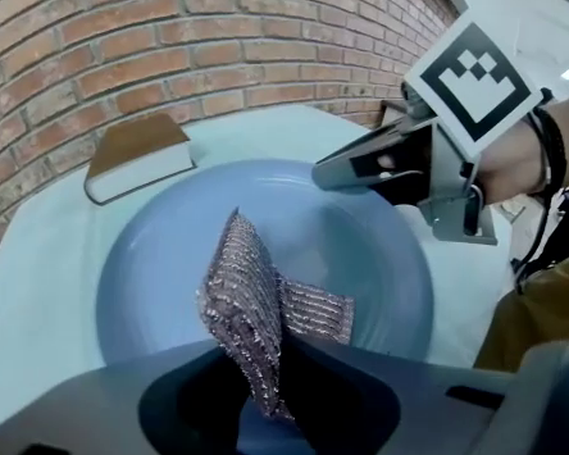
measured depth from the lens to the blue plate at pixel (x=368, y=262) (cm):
15.2
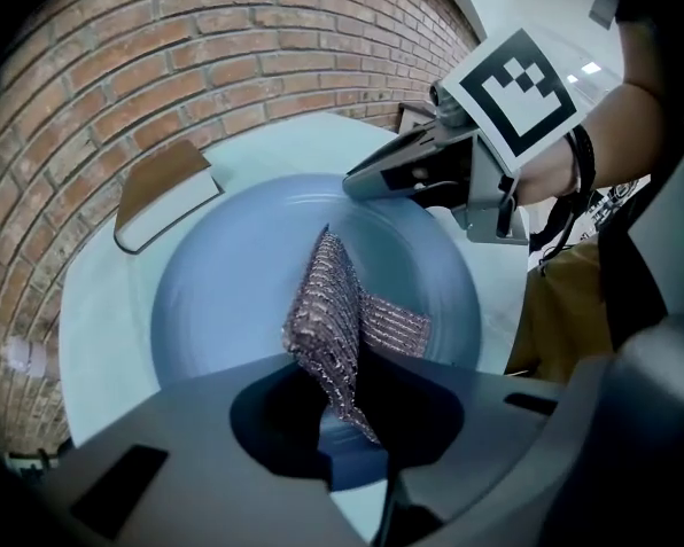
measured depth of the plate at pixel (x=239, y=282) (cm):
13.9
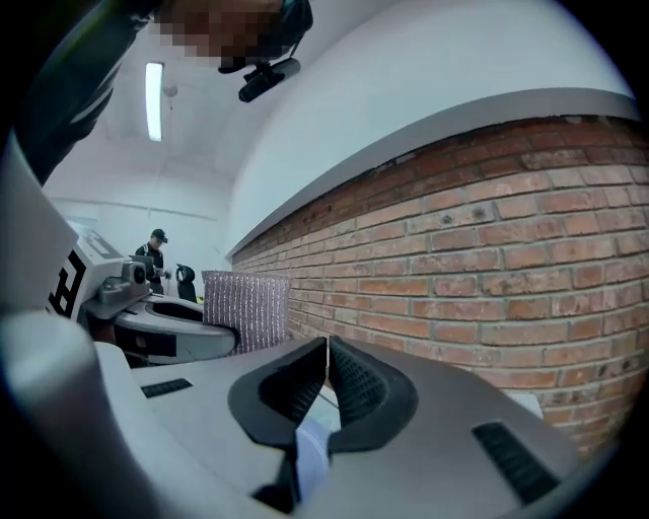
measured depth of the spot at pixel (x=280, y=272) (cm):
97.7
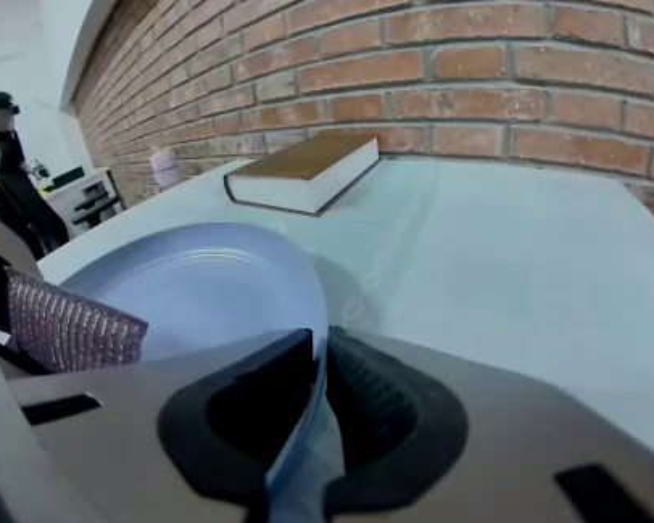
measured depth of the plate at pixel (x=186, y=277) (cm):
19.0
